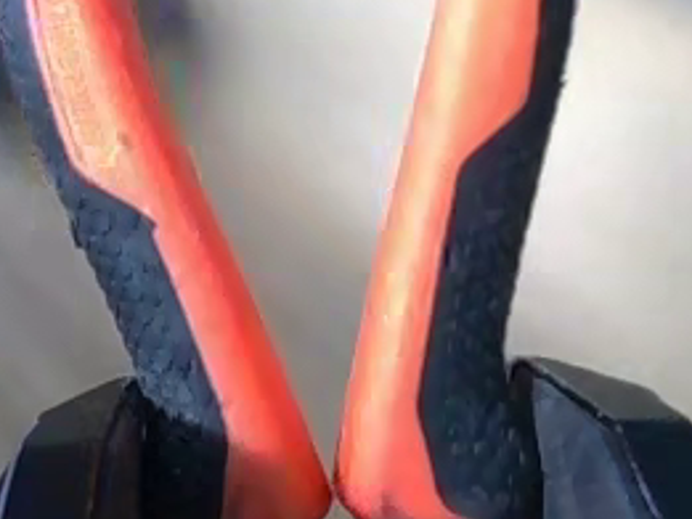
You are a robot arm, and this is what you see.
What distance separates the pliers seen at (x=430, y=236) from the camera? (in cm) about 8.8 centimetres
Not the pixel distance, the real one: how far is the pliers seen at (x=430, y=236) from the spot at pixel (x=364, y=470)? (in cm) about 2.0 centimetres
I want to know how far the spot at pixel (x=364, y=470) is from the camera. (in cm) about 8.7 centimetres
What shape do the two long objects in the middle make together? A V shape
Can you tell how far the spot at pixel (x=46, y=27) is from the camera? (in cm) about 8.8 centimetres
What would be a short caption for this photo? Red and black tool handles between gripper fingers
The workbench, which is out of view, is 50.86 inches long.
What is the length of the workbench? 50.86 inches
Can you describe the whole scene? Two red-orange handles with textured black grips run down the photo and come together near the bottom. Dark gripper fingers show at the lower left and lower right corners. The background is a plain, blurry grey surface.
